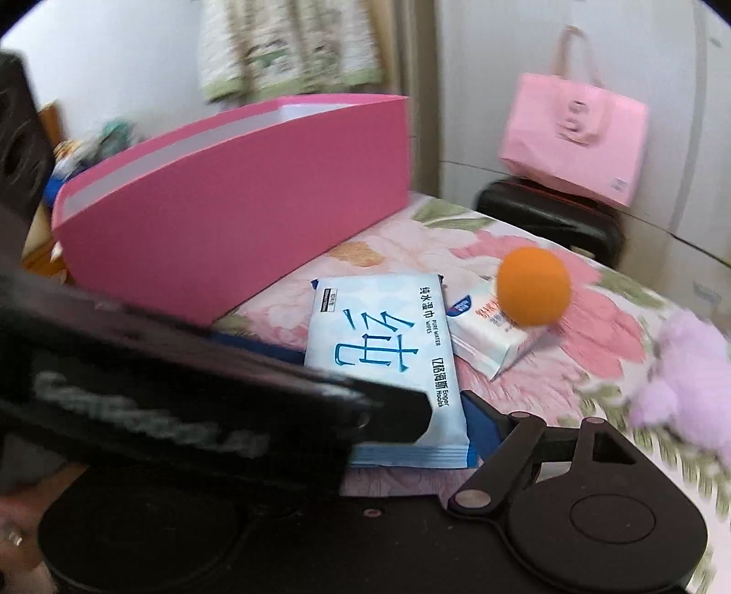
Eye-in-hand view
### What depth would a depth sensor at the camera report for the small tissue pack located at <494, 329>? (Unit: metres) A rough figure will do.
0.16

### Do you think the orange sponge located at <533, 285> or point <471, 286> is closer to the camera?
orange sponge located at <533, 285>

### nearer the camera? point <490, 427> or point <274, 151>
point <490, 427>

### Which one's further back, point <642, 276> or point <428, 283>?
point <642, 276>

